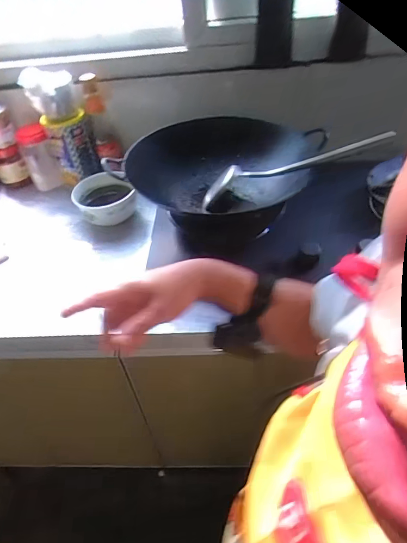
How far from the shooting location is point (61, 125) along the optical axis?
923mm

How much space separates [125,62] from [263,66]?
0.31 meters

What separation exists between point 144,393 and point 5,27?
1024 mm

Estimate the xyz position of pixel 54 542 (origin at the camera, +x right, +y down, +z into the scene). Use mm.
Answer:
(-417, 756, 1107)

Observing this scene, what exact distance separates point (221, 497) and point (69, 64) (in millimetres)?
1184

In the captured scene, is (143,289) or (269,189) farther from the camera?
(269,189)

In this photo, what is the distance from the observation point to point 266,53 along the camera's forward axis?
86.9 centimetres

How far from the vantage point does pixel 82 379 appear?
3.493ft

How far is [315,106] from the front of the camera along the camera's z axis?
1.03 metres

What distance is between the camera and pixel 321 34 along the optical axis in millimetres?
830

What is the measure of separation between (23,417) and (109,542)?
0.41m

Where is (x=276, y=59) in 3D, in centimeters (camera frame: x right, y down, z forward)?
(16.1, -46.9, 88.4)

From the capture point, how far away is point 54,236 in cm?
90.5

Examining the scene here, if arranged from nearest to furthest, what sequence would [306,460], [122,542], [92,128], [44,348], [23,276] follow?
[306,460] < [44,348] < [23,276] < [92,128] < [122,542]

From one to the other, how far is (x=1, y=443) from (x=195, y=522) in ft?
1.87

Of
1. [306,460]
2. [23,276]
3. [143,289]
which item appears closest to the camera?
[306,460]

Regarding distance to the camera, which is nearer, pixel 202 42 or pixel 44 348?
pixel 44 348

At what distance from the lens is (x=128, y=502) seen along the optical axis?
115.6 centimetres

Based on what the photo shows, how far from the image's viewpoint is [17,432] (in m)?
1.07

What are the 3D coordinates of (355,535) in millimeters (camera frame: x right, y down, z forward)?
(80, 139, 209)

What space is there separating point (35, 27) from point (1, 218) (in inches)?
19.32

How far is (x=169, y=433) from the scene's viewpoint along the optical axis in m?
1.12

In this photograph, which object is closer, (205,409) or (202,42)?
(202,42)
